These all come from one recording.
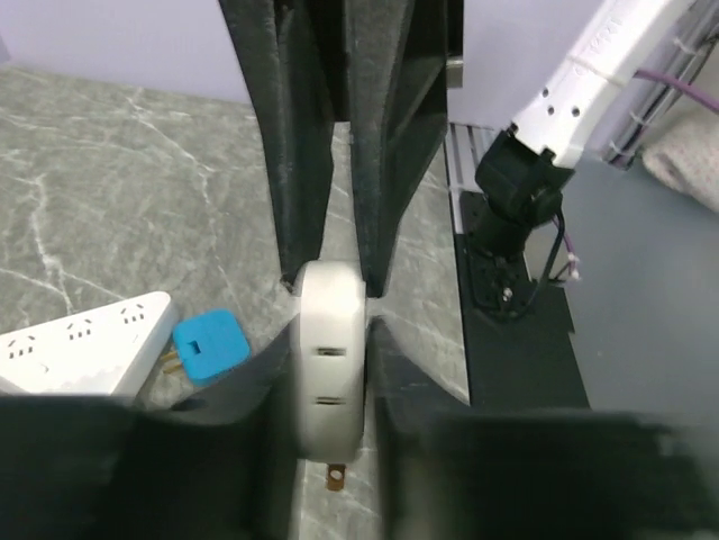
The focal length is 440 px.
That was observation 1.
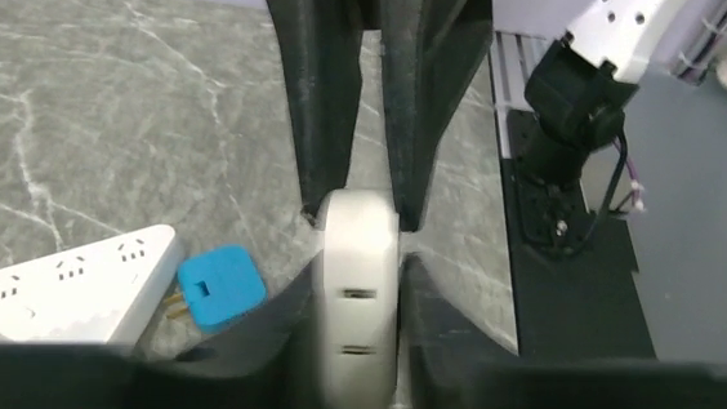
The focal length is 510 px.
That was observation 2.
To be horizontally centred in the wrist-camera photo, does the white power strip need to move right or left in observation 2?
right
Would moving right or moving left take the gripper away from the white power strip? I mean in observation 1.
right
